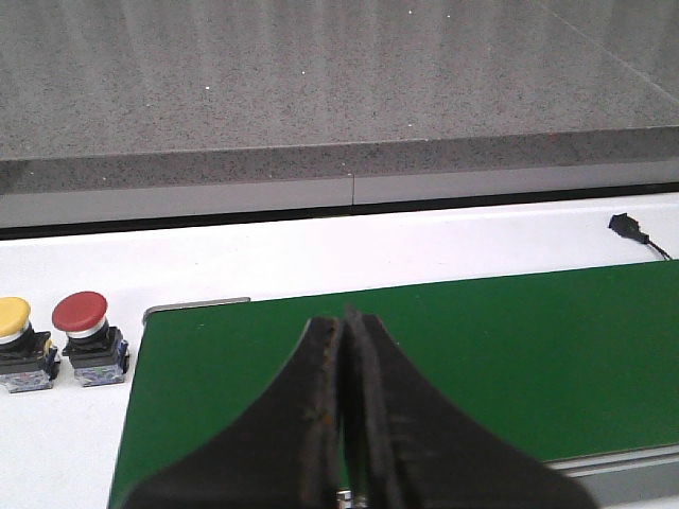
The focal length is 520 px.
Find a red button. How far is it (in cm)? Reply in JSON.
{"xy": [81, 310], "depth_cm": 38.8}
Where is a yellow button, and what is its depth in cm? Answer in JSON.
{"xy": [15, 310], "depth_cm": 38.8}
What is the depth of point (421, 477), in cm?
5.9
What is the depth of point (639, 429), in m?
0.312
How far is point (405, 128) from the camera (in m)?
0.555
